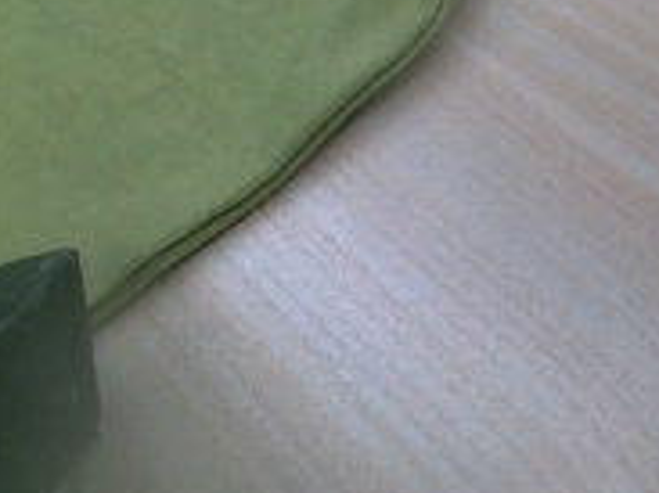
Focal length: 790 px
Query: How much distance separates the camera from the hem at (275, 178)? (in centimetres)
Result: about 11.3 centimetres
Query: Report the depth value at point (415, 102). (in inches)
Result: about 4.6 inches
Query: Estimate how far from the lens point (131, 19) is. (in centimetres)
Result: about 12.8 centimetres
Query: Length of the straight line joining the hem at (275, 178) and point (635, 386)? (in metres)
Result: about 0.056 metres
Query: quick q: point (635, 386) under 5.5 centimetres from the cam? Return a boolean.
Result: false
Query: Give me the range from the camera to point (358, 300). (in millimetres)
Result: about 104 millimetres
